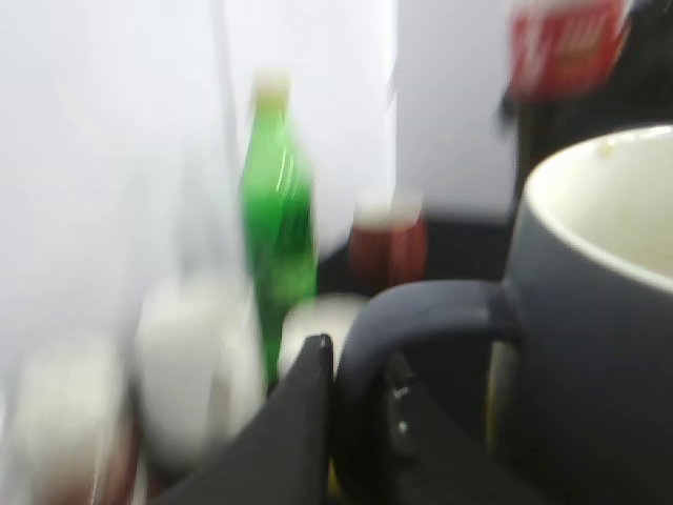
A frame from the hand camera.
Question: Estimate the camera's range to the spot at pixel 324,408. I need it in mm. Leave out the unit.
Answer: 93

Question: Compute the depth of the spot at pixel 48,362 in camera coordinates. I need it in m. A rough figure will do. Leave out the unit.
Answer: 0.39

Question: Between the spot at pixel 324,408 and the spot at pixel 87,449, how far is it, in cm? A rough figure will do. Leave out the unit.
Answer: 30

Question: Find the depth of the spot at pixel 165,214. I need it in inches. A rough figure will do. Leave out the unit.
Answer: 20

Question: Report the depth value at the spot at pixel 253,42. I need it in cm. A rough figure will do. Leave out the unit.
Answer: 62

